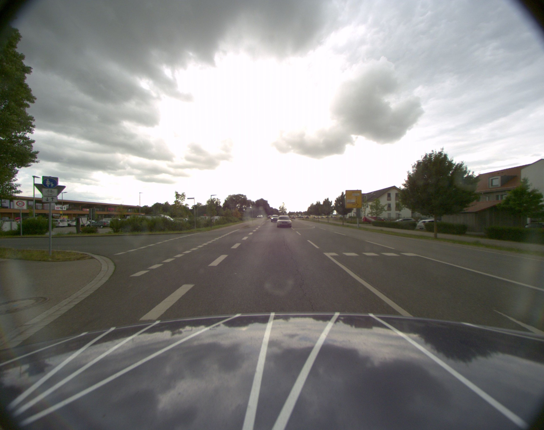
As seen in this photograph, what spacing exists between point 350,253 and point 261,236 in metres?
7.41

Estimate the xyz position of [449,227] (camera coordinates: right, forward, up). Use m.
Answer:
(19.65, 21.35, -1.18)

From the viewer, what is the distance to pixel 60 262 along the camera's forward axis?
735cm

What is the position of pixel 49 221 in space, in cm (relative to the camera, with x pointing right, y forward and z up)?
(-2256, 1923, -44)

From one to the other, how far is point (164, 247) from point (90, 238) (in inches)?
440

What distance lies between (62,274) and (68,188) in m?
4.42

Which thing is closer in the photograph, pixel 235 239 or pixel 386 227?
pixel 235 239

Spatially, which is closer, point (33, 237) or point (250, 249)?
point (250, 249)

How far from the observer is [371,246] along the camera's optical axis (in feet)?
32.8

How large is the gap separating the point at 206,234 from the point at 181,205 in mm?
10467

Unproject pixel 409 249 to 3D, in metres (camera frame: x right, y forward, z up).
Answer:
(6.61, 9.28, -1.56)

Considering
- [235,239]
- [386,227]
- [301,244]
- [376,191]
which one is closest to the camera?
[301,244]

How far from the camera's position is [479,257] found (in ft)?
24.9

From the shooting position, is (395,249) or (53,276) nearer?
(53,276)

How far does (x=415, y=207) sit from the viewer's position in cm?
1608

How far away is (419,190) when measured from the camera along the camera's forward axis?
15.9 m

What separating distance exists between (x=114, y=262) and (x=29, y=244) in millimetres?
11987

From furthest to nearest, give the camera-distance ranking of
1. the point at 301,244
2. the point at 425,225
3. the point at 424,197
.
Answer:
the point at 425,225, the point at 424,197, the point at 301,244

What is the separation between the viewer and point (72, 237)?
54.4ft

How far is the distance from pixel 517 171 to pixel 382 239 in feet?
125

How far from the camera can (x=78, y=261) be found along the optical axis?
755cm

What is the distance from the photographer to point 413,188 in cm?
1611

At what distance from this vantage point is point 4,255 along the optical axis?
8.93 metres
